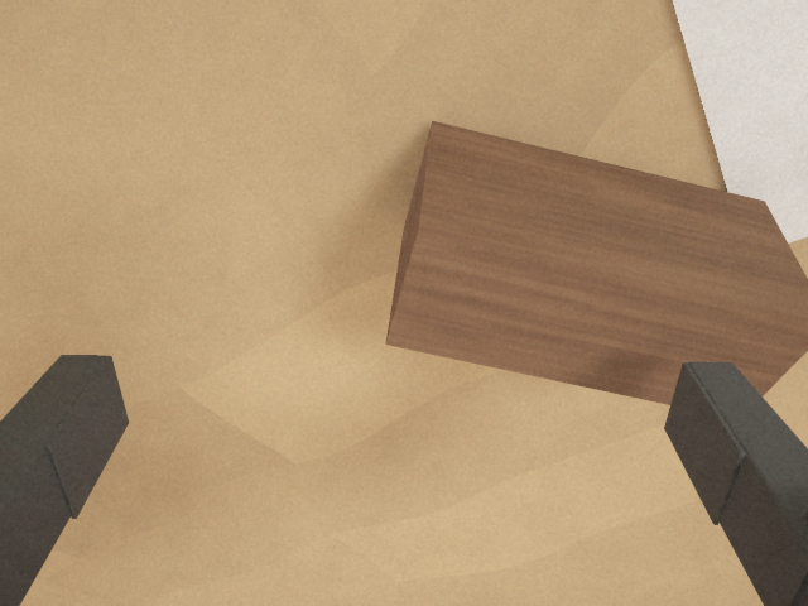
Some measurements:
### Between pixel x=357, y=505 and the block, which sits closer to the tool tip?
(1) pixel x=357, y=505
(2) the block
(2)

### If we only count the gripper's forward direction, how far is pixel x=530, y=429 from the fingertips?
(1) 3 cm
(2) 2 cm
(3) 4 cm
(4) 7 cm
(4)

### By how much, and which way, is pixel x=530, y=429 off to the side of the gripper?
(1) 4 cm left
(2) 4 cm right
(2)

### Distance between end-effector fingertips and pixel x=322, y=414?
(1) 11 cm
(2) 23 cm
(1)

